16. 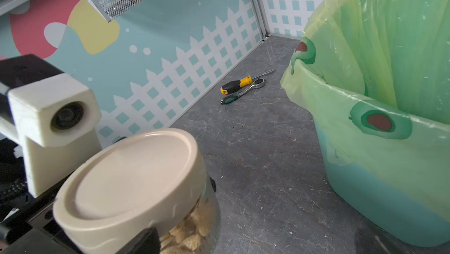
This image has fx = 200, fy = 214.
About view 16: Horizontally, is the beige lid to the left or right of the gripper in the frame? left
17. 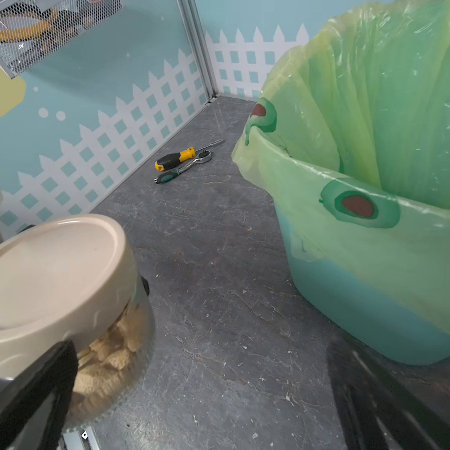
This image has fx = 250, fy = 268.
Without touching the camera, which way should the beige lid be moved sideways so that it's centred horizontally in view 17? right
